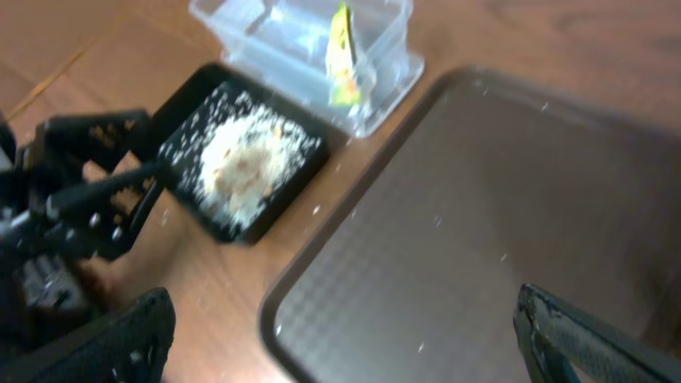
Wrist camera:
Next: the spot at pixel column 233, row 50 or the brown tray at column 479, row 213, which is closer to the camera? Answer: The brown tray at column 479, row 213 is nearer the lens.
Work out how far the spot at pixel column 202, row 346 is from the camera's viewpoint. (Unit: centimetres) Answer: Roughly 38.2 cm from the viewpoint.
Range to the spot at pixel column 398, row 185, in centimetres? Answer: Roughly 39.4 cm from the viewpoint.
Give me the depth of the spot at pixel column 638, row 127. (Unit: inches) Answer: Looks like 13.6 in.
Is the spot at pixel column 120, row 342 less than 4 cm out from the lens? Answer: no
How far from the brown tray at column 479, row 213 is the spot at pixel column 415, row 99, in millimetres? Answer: About 169 mm.
